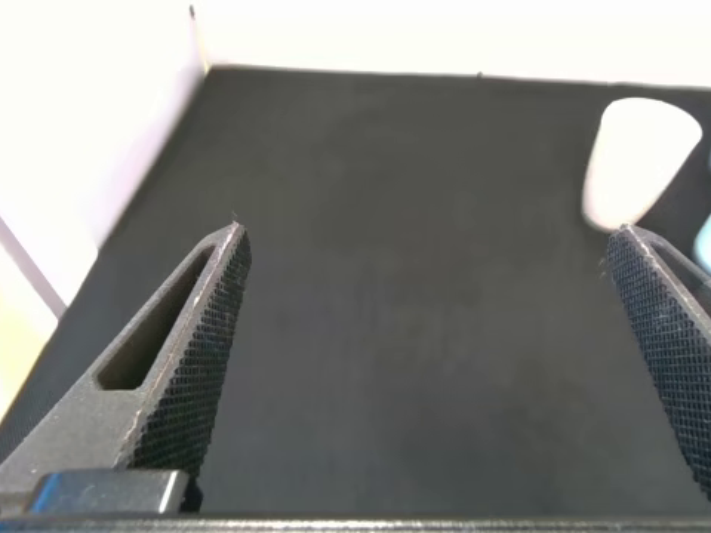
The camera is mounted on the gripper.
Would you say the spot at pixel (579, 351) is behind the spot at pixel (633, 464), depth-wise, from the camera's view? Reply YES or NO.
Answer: YES.
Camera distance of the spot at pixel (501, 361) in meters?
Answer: 0.349m.
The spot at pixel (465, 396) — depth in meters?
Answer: 0.330m.
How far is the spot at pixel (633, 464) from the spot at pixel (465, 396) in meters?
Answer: 0.112m.
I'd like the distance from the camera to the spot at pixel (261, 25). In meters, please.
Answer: 0.650m.
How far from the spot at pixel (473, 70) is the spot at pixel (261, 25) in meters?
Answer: 0.295m.
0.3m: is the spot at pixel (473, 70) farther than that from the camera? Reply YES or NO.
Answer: YES.
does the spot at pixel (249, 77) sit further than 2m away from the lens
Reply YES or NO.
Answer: NO.
